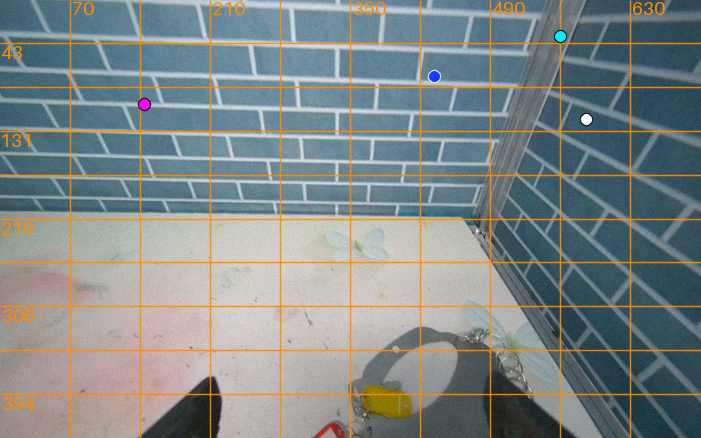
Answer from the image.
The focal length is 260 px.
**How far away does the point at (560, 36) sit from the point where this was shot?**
Roughly 38.3 cm

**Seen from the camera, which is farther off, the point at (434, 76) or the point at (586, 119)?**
The point at (434, 76)

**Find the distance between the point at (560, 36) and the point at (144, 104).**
Roughly 62.3 cm

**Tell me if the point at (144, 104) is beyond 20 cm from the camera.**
Yes

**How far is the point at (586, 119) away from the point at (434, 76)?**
Roughly 20.6 cm

